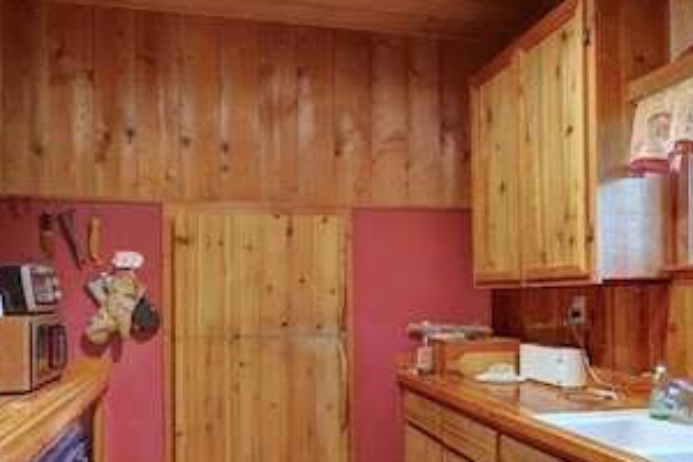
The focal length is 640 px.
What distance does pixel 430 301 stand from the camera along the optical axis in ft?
11.2

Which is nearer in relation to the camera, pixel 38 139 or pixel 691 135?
pixel 691 135

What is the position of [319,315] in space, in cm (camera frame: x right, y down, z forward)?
(-14, 44, 320)

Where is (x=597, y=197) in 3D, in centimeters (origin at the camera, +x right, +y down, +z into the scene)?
(86, -10, 224)

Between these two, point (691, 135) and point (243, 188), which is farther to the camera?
point (243, 188)

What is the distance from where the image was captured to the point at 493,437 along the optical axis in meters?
2.15

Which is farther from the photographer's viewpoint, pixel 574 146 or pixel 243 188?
pixel 243 188

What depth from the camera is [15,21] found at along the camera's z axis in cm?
300

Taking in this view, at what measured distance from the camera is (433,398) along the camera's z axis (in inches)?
107

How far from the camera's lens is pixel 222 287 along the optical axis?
10.2 ft

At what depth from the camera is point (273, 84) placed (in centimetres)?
325

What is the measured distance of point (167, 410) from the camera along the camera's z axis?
9.78 feet

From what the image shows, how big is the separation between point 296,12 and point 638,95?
1654 mm

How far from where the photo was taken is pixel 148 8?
3.11 meters

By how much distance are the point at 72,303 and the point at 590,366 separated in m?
2.34

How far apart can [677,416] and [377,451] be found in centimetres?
170

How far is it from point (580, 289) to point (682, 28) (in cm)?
107

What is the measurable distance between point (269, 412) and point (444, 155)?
1629mm

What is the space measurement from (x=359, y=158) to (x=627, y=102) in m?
1.40

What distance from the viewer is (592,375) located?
2523mm

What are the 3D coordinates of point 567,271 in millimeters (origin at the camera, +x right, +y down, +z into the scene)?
(805, 158, 2341)
